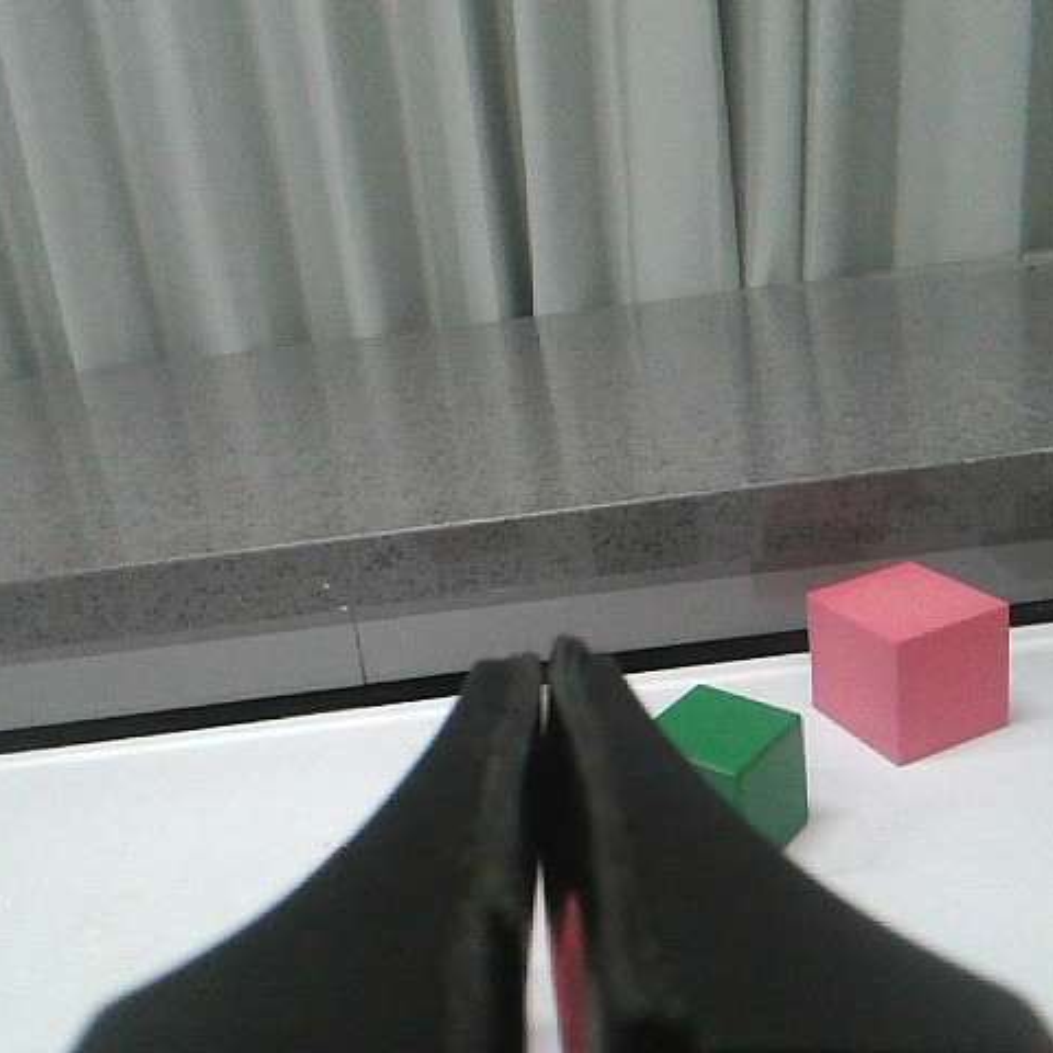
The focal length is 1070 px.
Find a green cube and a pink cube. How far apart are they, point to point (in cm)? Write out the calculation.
Green cube: at (742, 740), depth ≈ 41.0 cm
Pink cube: at (907, 641), depth ≈ 44.7 cm
Difference in the image plane ≈ 8.2 cm
Depth difference = 44.7 - 41.0 = 3.7 cm
Straight-line distance = √(difference in the image plane² + depth difference²) = √(8.2² + 3.7²) = 9.0 cm
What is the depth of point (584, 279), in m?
1.155
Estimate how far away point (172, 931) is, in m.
0.423
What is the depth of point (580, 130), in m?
1.121
